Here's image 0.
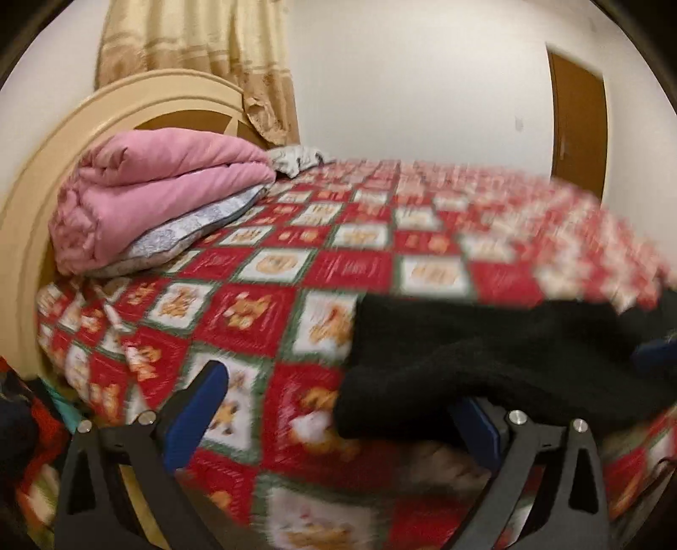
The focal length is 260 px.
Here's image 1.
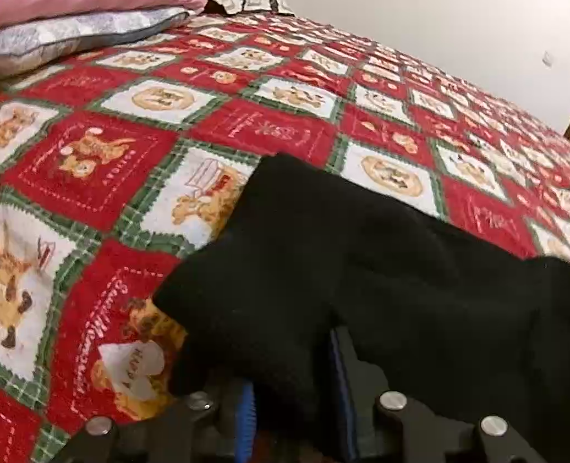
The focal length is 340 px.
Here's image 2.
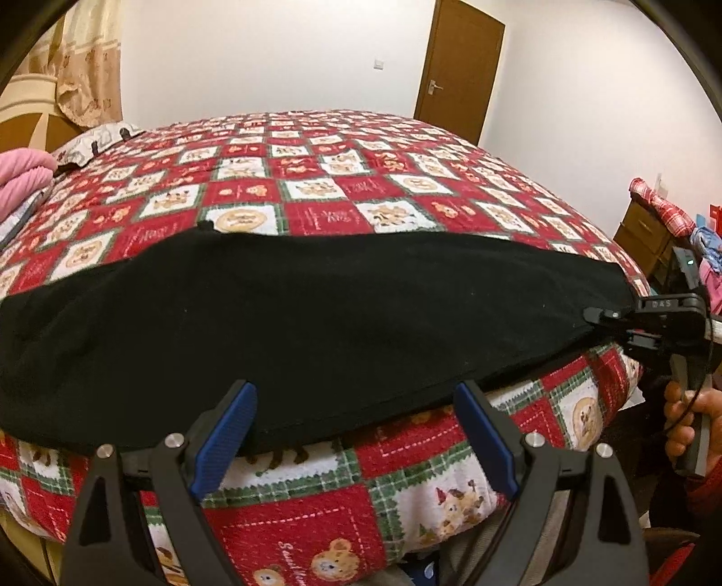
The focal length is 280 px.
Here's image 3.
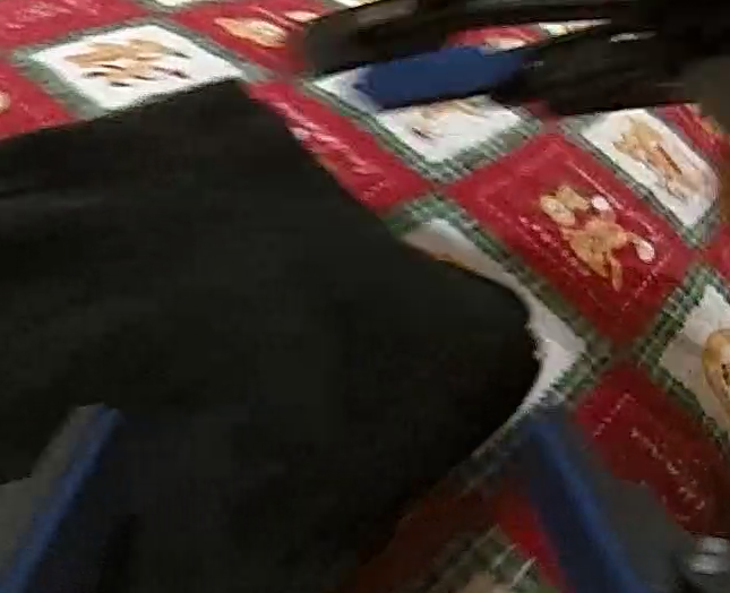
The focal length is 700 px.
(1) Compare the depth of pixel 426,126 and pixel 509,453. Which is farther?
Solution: Pixel 426,126
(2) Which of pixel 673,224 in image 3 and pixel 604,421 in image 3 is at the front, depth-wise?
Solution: Pixel 604,421 in image 3
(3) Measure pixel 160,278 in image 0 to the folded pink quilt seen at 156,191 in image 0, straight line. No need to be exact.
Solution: ~144 mm
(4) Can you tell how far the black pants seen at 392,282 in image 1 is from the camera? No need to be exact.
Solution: ~142 mm
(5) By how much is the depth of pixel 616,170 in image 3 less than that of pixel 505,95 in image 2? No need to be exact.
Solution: 1525 mm
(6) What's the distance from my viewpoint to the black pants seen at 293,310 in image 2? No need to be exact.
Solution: ~165 mm
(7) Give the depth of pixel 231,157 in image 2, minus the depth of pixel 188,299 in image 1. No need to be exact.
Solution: 323 mm
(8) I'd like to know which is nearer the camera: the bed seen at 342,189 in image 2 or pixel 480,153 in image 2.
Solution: The bed seen at 342,189 in image 2
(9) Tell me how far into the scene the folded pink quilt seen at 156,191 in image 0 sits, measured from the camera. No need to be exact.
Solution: ~324 mm
